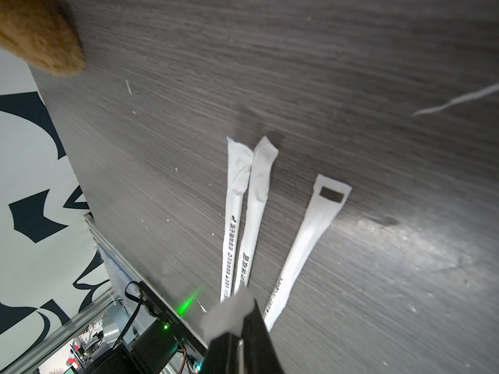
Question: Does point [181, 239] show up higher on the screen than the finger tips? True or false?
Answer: true

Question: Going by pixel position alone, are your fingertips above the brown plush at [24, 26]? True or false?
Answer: false

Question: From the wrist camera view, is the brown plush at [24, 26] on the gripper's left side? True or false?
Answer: true

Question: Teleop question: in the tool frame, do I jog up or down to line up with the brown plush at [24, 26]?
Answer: up

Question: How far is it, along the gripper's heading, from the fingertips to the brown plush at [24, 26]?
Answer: about 4.6in

